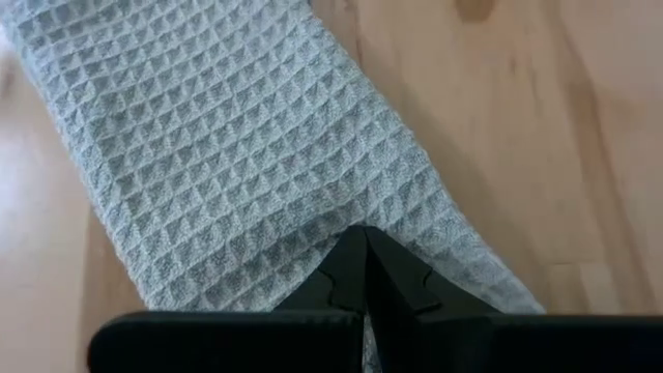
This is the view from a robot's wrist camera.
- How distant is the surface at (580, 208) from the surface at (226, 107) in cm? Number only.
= 12.6
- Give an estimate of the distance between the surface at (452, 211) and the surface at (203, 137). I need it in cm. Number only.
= 8.8
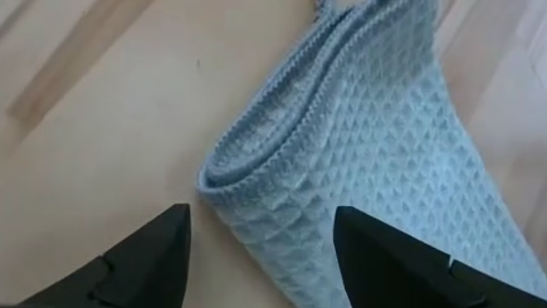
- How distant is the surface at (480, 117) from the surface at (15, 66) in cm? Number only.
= 20.5
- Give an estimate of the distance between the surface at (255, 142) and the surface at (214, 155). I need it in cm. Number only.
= 1.4
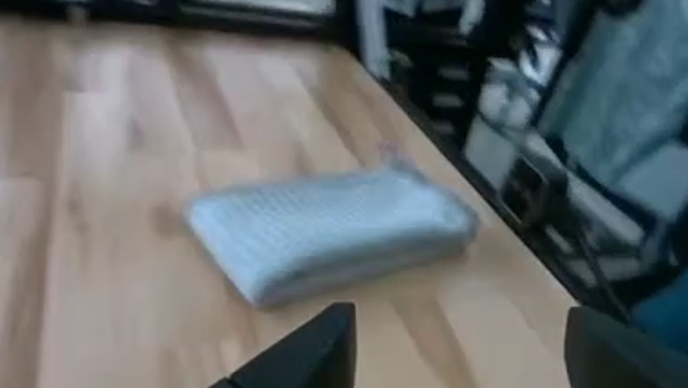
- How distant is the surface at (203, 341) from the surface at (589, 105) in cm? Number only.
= 252.8
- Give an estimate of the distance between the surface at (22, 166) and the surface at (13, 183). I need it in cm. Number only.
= 2.4
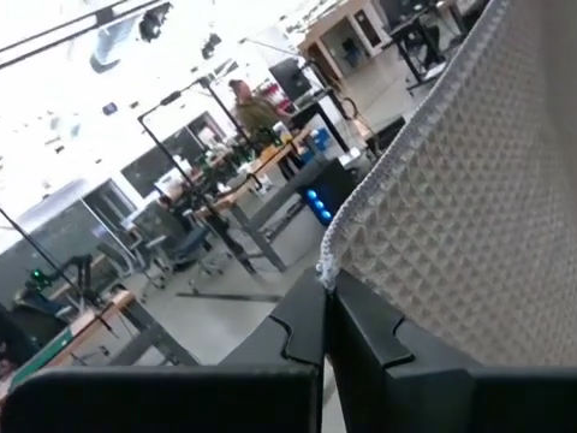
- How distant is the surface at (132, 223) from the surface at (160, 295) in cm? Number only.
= 97.8
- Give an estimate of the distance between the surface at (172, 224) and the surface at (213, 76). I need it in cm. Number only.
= 163.2
